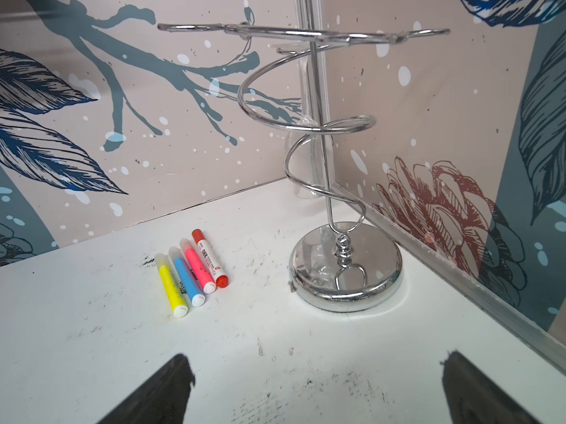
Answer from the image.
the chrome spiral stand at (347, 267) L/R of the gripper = right
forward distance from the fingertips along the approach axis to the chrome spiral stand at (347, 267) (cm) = 19.3
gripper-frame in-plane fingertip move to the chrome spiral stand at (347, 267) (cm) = right by 4.0 / down by 10.4
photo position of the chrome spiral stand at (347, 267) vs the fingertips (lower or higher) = higher
